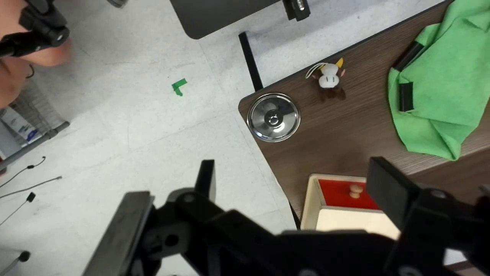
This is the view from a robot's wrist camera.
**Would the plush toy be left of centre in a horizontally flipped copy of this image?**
yes

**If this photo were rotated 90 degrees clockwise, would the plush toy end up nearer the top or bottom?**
bottom

